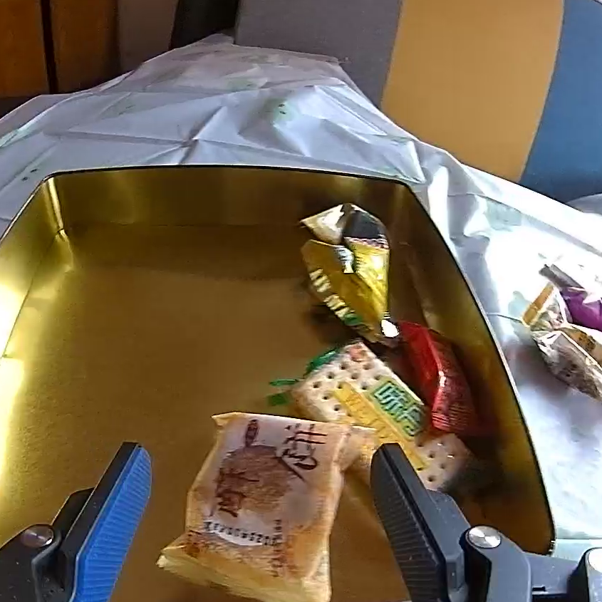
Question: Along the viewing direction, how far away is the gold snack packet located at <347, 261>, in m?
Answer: 0.241 metres

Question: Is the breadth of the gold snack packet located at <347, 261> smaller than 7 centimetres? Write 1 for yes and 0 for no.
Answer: 1

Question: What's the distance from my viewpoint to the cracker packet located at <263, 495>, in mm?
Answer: 168 millimetres

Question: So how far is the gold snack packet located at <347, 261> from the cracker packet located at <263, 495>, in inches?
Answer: 5.4 inches

